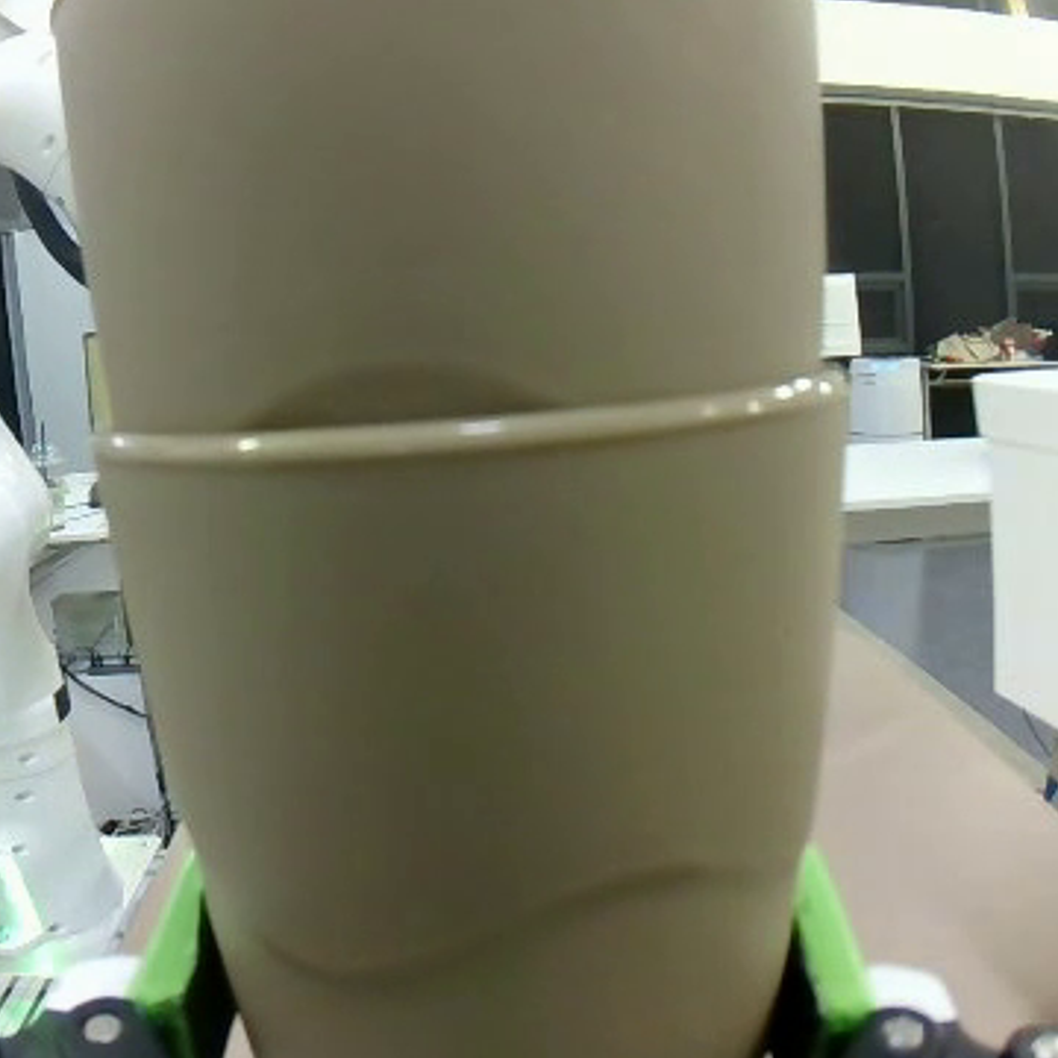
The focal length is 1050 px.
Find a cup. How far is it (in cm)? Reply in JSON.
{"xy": [492, 671], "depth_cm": 8.5}
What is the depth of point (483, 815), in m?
0.09
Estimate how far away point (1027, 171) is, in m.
5.24
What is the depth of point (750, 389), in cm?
8.5
